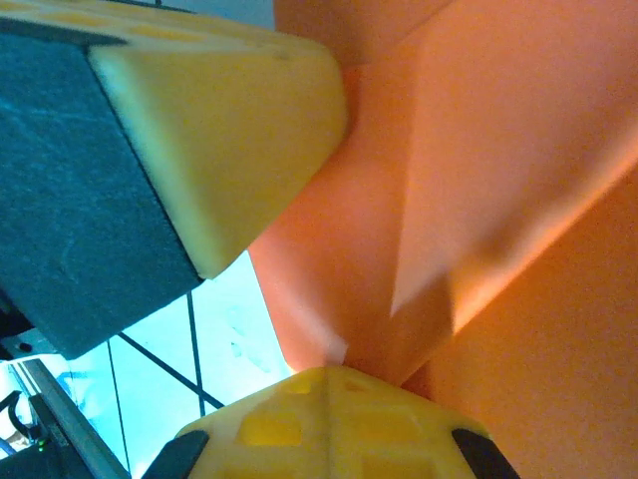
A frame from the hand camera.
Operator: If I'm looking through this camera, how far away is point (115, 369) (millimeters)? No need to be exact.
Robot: 219 mm
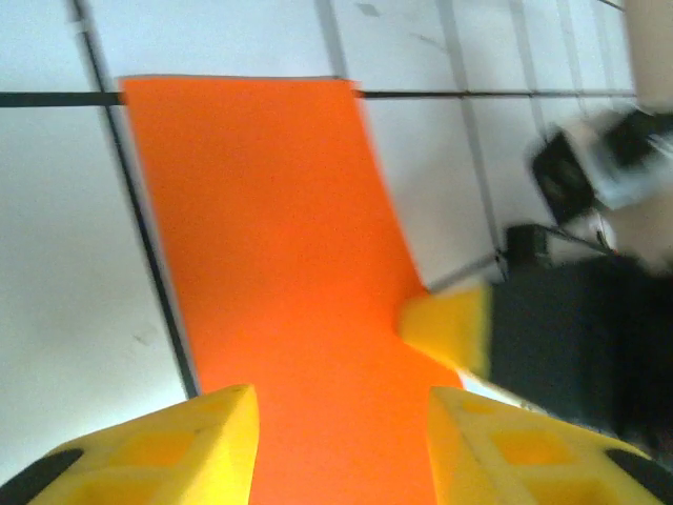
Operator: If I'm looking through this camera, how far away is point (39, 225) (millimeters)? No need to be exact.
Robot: 109 mm
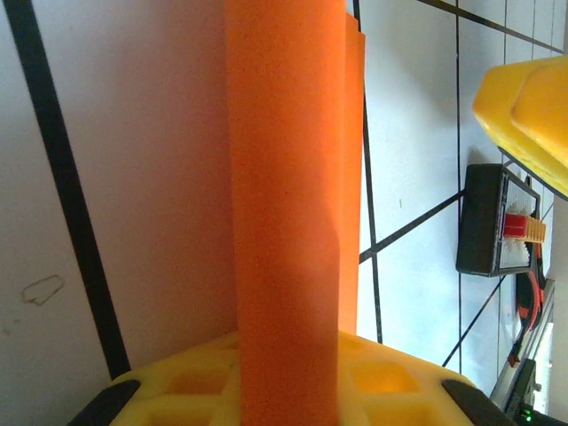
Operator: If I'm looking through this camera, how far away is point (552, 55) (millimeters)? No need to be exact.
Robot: 397 mm
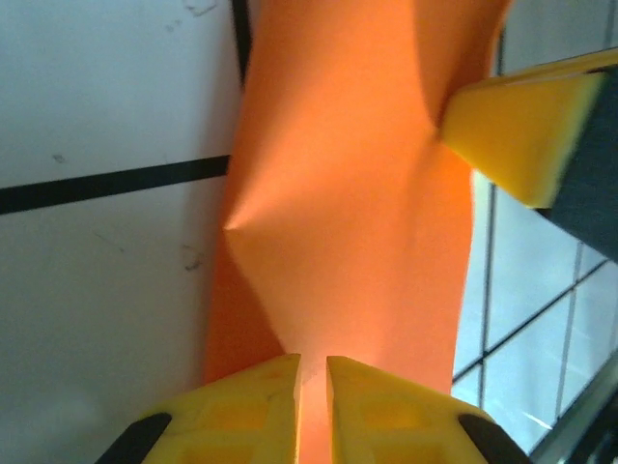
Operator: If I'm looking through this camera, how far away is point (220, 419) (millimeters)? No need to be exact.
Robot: 71 mm
